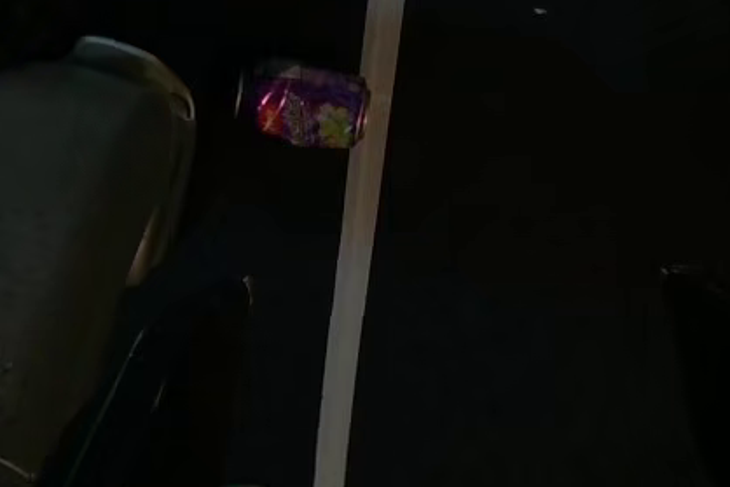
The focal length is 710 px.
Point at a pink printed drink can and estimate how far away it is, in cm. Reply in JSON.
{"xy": [304, 103], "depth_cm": 49.3}
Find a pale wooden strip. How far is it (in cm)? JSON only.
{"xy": [357, 231], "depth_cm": 56.7}
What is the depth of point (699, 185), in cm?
60.2
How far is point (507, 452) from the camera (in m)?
0.65
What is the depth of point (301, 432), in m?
0.61
